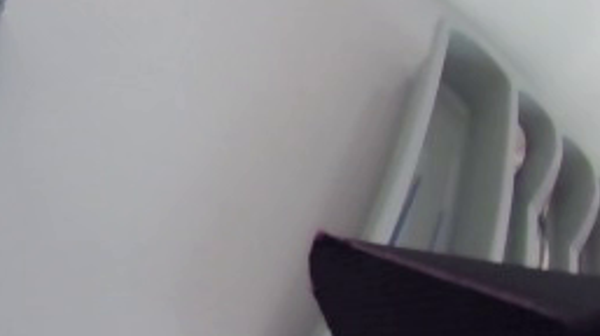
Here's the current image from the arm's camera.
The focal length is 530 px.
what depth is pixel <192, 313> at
I'd estimate 9.5 inches.
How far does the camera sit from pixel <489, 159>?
Looks like 15.5 inches.
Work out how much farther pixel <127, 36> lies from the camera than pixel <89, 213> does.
By about 2.9 inches.
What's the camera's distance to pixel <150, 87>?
Close to 11.7 inches.
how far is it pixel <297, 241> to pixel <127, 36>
Approximately 6.4 inches.
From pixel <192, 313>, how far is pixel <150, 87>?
It's about 5.3 inches.
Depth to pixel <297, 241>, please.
Maybe 11.7 inches.
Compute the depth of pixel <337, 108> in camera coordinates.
It's about 15.0 inches away.
